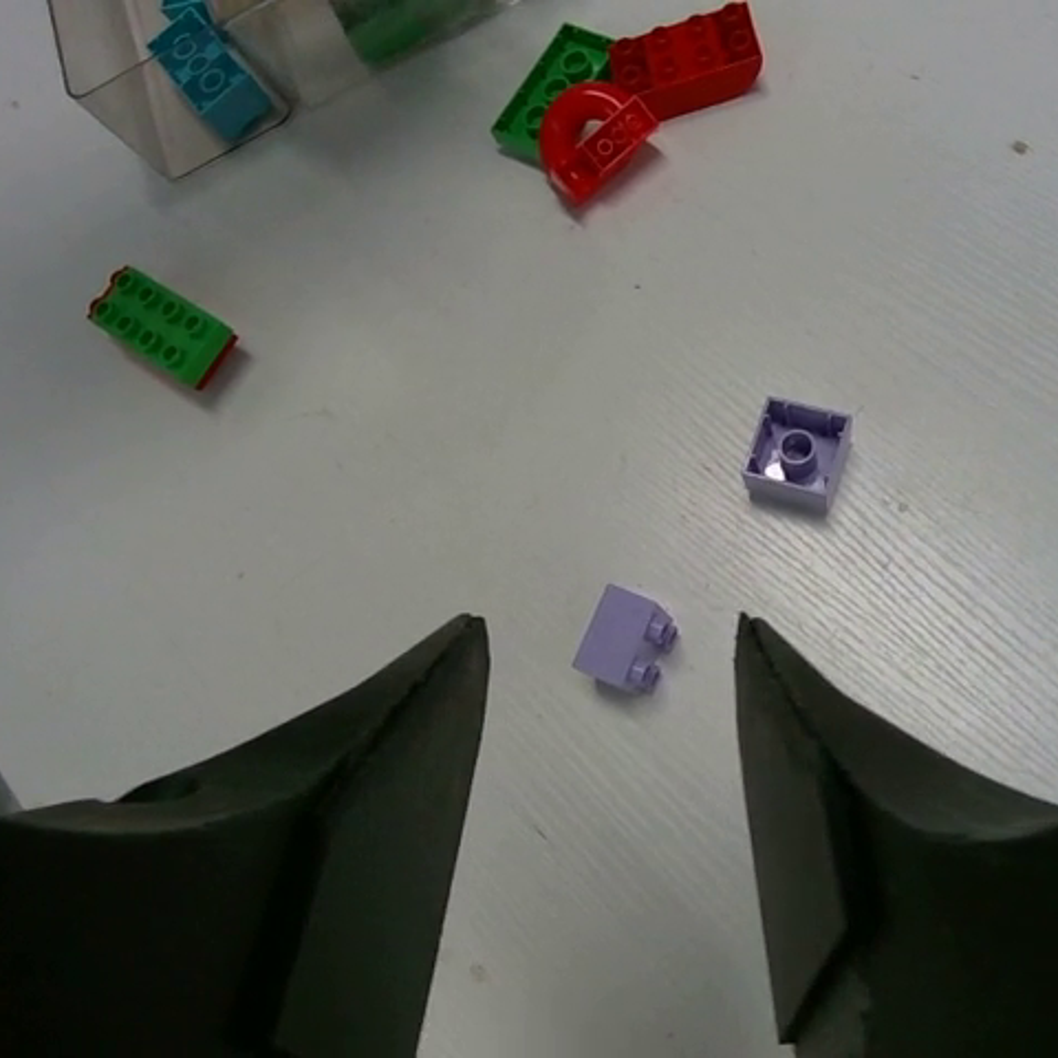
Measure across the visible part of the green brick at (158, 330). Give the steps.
True size ~ 3.2 cm
Edge pixels: (141, 358), (179, 296)
Size in the image = sqrt((179 - 141)**2 + (358 - 296)**2) = 73 px
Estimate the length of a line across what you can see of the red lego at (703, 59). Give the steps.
True size ~ 6.0 cm
Edge pixels: (622, 86), (758, 42)
Size in the image = sqrt((758 - 622)**2 + (86 - 42)**2) = 143 px
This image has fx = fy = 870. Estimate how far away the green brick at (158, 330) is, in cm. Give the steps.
Distance from the camera = focal length * true size / size in the image = 870 * 3.2 / 73 = 38.1 cm
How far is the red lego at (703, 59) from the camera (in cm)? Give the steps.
Distance from the camera = focal length * true size / size in the image = 870 * 6.0 / 143 = 36.5 cm
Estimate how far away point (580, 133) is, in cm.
37.7
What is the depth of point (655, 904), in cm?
29.9
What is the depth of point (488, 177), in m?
0.396
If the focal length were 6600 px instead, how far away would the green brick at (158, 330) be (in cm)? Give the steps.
Distance from the camera = focal length * true size / size in the image = 6600 * 3.2 / 73 = 289.3 cm
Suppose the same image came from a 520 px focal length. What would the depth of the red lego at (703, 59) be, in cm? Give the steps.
Distance from the camera = focal length * true size / size in the image = 520 * 6.0 / 143 = 21.8 cm
